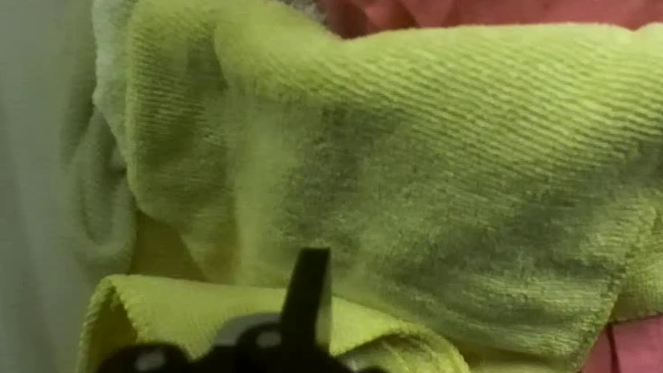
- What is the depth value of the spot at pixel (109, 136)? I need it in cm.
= 21.7
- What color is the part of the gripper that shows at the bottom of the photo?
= The visible part of the gripper is black.
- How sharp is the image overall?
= The image is rather soft and slightly blurry.
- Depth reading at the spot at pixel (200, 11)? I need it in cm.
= 17.0
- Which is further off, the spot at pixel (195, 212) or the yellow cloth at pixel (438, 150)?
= spot at pixel (195, 212)
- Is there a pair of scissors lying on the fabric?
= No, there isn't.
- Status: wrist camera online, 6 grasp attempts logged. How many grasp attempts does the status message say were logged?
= 6 grasp attempts
